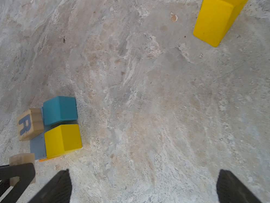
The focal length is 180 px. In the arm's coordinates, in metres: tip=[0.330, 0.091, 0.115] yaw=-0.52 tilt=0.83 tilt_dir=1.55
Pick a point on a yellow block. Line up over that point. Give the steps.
Yellow block: at (220, 14)
Spot straight below the gripper: (188, 153)
Gap right in the image ≈ 0.044 m
Gap up in the image ≈ 0.117 m
Image right, in the arm's axes = (cos(yaw), sin(yaw)) = (cos(-0.52), sin(-0.52)) = (0.868, -0.497)
Image up, in the arm's axes = (-sin(yaw), cos(yaw)) = (0.497, 0.868)
Move = gap right × image right + gap up × image up = 0.044 × (0.868, -0.497) + 0.117 × (0.497, 0.868) = (0.096, 0.080) m
Target = tip + move = (0.330, 0.091) + (0.096, 0.080) = (0.426, 0.171) m
Distance to move = √(0.096² + 0.080²) = 0.125 m
Lined up to begin with (within 0.02 m)? 0.125 ≥ 0.02, so no
